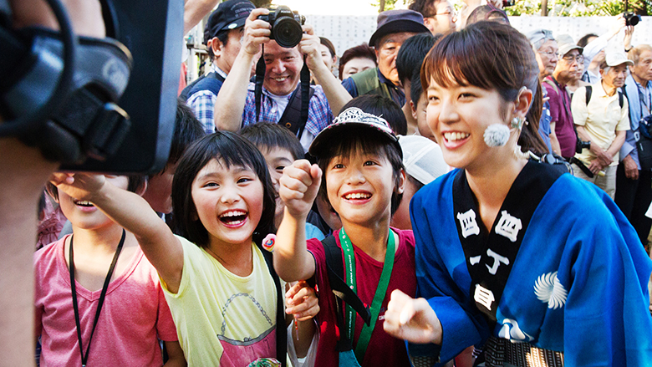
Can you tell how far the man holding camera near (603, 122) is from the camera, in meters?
The camera is 3.68 metres from the man holding camera near (603, 122).
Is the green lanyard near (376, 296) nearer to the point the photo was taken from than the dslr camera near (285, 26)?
Yes
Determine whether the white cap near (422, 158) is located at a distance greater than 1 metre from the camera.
Yes
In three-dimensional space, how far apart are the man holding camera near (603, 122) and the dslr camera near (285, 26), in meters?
It's about 2.56 metres.
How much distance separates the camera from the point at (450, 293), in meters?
The point at (450, 293) sits about 1.42 metres away.
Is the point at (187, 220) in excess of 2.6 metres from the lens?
No
